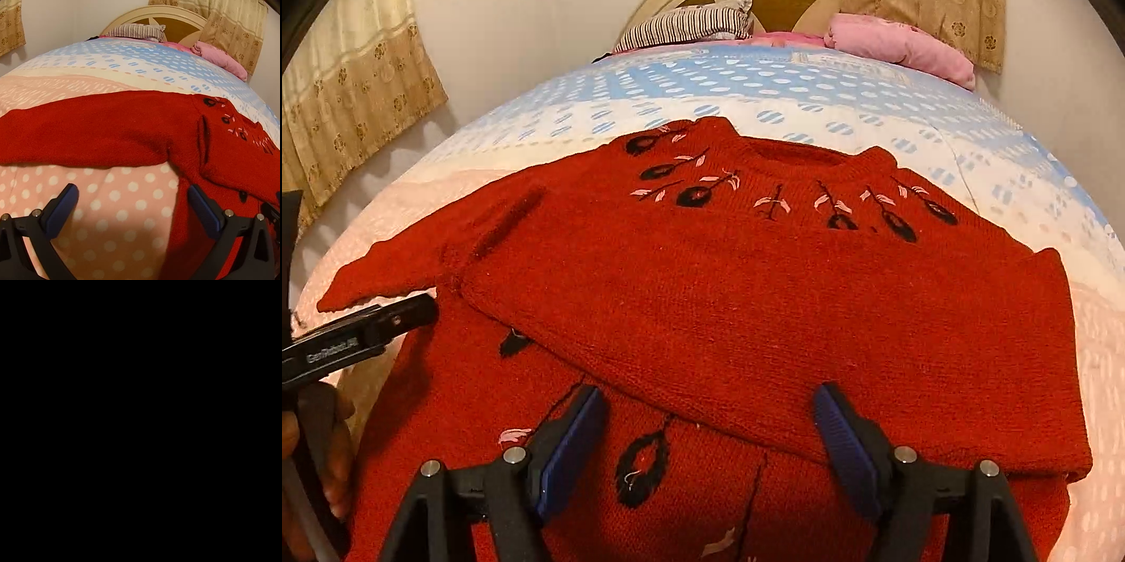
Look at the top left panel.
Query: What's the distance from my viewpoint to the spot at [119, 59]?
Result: 36.2 cm
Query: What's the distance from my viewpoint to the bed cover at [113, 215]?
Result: 9.6 cm
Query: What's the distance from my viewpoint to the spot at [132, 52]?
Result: 50.7 cm
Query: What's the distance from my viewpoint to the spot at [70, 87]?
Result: 22.2 cm
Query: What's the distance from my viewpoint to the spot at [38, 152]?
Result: 11.2 cm
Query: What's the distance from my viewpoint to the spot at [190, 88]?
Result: 29.7 cm
